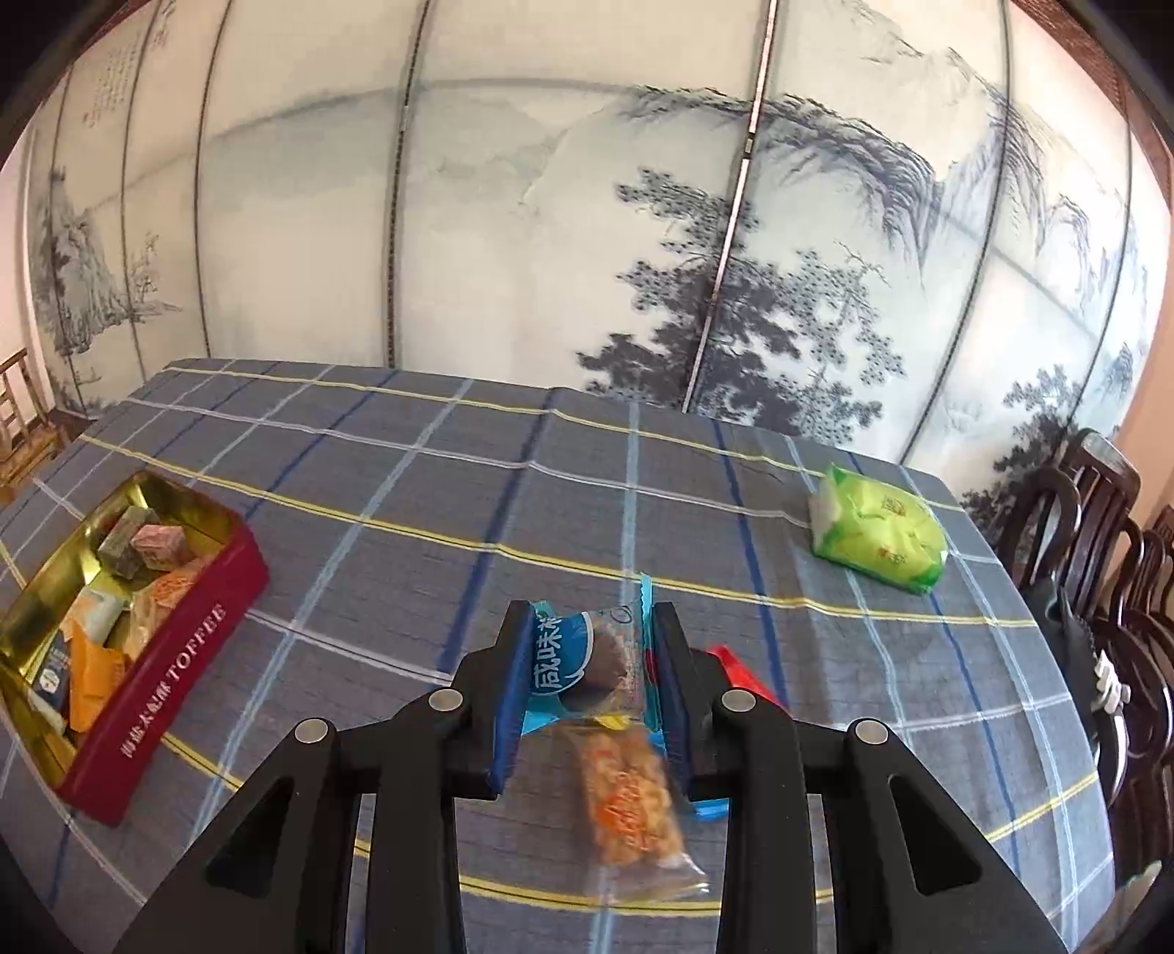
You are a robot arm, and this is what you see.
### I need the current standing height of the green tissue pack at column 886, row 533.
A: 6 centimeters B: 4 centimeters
A

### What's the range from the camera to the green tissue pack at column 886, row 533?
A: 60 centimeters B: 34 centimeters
B

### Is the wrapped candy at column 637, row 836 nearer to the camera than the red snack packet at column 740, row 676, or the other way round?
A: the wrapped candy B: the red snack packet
A

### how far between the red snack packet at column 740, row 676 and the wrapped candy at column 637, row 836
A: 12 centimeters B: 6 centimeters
A

